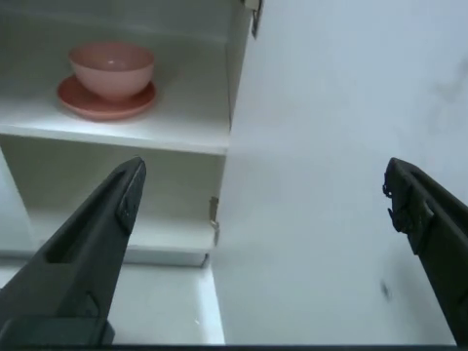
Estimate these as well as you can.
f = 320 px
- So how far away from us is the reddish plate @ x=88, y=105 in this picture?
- Maybe 53.9 centimeters.
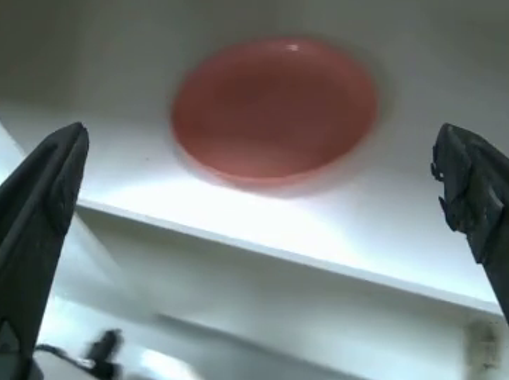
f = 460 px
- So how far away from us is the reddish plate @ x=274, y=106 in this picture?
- Maybe 38.3 centimeters.
